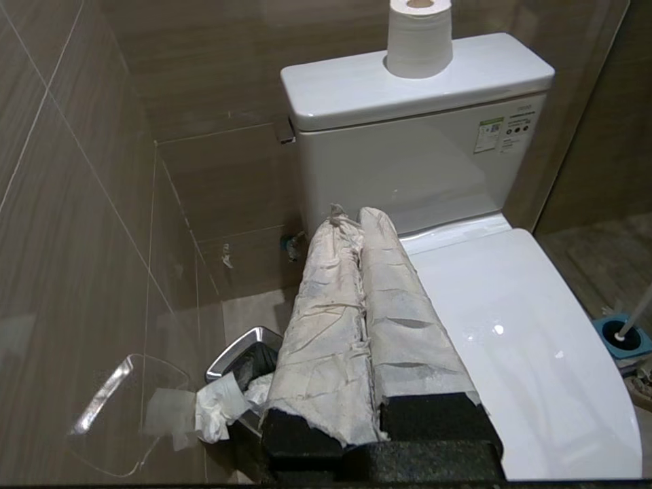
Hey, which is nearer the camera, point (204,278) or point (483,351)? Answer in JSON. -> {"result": "point (483,351)"}
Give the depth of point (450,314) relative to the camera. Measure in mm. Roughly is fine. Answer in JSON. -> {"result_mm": 743}
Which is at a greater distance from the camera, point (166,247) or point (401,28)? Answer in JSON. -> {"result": "point (166,247)"}
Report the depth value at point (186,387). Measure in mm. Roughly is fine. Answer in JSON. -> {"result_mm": 770}
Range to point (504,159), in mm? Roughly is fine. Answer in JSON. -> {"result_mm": 822}
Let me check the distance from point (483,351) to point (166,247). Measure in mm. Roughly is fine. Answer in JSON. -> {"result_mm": 591}
